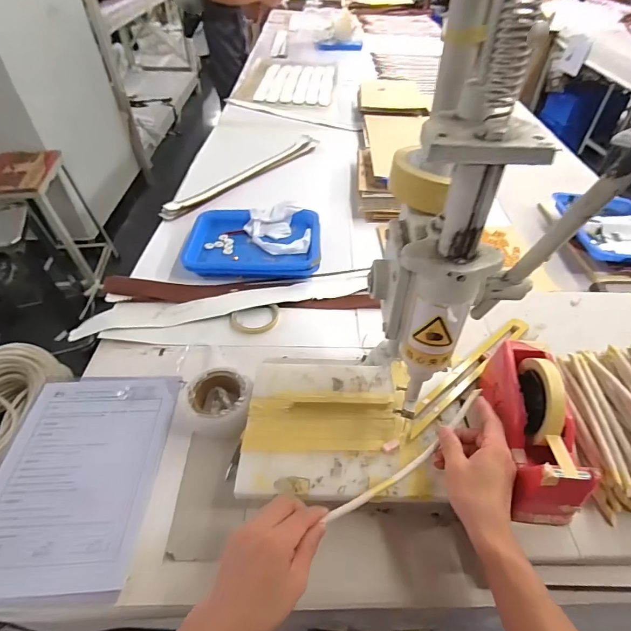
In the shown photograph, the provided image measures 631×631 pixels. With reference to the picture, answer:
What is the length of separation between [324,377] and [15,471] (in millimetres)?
427

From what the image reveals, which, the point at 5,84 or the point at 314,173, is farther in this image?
the point at 5,84

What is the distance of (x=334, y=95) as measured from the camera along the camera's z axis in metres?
1.627

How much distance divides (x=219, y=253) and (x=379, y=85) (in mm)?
1081

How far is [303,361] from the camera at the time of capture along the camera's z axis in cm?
66.2

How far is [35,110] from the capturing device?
5.125 ft

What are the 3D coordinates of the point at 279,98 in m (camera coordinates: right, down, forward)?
(-0.136, -0.842, 1.575)

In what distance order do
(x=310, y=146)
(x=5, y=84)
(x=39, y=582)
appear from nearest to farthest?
(x=39, y=582)
(x=310, y=146)
(x=5, y=84)

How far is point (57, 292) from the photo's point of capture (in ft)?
4.845

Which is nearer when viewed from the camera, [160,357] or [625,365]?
[625,365]

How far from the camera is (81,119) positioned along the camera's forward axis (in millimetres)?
1822

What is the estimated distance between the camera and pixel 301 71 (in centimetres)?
179.3

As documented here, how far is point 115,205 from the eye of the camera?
2.069 m

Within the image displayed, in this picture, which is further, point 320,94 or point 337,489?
point 320,94

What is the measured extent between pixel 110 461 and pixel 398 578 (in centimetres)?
41.0

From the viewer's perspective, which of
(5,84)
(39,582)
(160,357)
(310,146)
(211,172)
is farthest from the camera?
(5,84)

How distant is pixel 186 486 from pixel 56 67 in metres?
1.897

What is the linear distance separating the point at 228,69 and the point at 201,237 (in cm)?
148.1

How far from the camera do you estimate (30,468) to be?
0.525m

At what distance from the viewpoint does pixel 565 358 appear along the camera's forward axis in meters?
0.514

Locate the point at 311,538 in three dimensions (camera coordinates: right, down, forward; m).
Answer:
(-0.003, 0.220, 0.368)

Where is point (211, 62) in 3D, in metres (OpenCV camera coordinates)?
(-0.486, -1.191, 1.936)

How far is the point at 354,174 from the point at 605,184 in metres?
0.899
